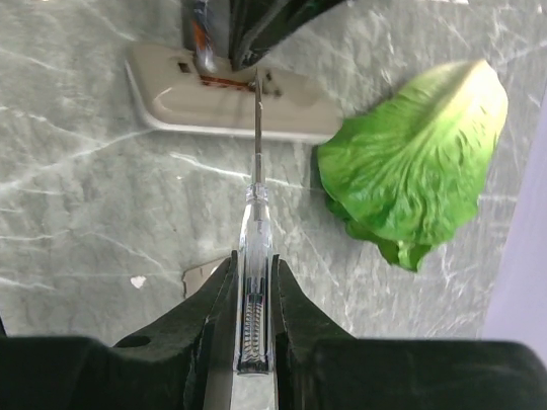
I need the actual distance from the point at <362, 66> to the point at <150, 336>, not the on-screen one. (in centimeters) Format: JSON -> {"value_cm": 29.5}
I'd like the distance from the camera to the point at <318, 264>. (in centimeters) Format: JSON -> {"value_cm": 35.8}
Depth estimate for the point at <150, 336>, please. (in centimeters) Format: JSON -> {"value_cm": 7.7}
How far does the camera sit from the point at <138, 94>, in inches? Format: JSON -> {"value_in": 8.0}
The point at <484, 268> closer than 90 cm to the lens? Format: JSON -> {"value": true}
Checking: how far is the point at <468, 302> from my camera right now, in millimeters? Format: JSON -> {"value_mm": 653}
